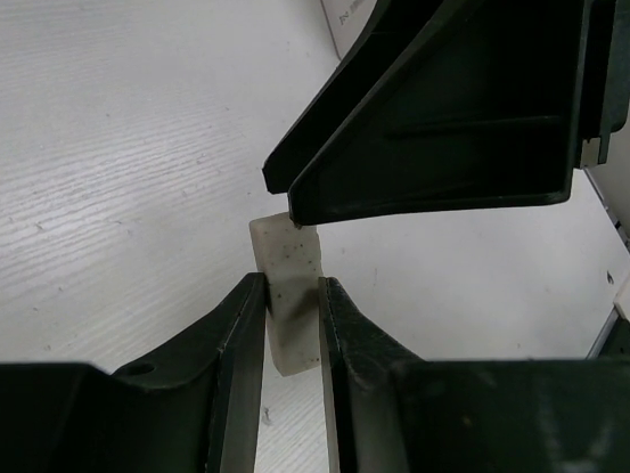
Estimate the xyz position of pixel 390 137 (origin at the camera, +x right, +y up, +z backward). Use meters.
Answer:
(0.021, 0.028, -0.126)

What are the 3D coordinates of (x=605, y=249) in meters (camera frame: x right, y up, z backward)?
(0.373, -0.016, -0.572)

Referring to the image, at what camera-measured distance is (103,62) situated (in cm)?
27.1

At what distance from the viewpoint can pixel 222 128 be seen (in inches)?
12.05

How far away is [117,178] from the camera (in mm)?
256

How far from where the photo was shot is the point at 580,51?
0.114 m

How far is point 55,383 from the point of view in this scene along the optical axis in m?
0.036

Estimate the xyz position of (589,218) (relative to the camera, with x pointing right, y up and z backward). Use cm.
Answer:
(35.3, 2.3, -57.2)

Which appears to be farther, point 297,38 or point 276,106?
point 297,38

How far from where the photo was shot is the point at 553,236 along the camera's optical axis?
1.666 feet

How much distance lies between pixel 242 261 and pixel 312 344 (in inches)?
5.64

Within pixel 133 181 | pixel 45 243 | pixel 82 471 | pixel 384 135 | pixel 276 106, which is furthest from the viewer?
pixel 276 106

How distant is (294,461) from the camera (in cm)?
26.6

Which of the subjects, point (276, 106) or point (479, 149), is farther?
point (276, 106)

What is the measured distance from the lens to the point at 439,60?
0.398 ft

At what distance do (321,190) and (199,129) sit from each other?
196 millimetres

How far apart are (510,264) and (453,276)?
9.1 cm

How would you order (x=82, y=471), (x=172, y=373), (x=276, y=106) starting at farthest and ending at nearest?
1. (x=276, y=106)
2. (x=172, y=373)
3. (x=82, y=471)

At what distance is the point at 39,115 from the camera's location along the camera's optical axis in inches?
9.54

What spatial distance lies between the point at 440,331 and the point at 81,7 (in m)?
0.344

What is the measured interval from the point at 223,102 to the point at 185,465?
284 mm

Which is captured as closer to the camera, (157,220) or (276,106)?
(157,220)
